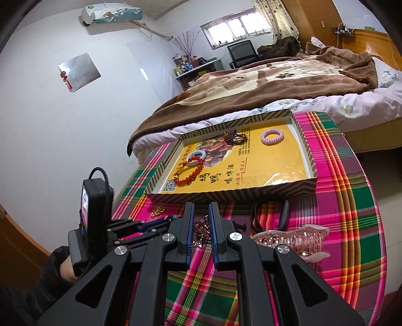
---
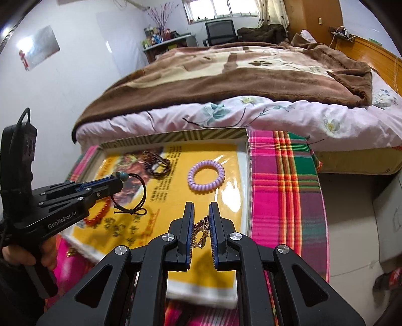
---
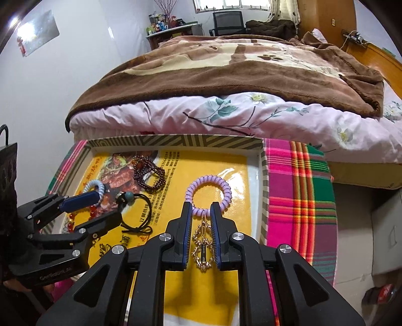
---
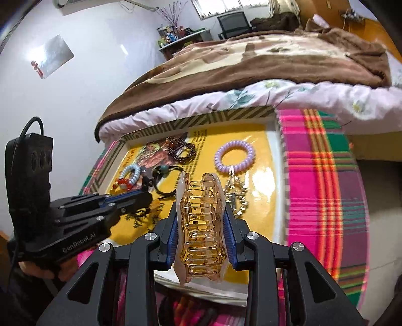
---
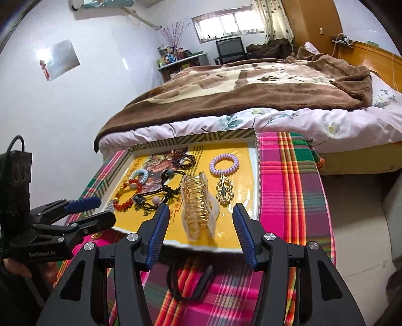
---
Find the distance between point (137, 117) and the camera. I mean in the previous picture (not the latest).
0.582 metres
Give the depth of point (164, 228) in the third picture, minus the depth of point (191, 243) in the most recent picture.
-0.028 metres
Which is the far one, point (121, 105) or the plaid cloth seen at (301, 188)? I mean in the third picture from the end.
Point (121, 105)
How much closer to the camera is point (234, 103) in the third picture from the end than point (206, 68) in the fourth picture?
0.281 metres
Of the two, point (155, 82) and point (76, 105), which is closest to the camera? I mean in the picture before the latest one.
Point (155, 82)
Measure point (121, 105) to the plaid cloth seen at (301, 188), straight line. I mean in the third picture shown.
0.582 metres
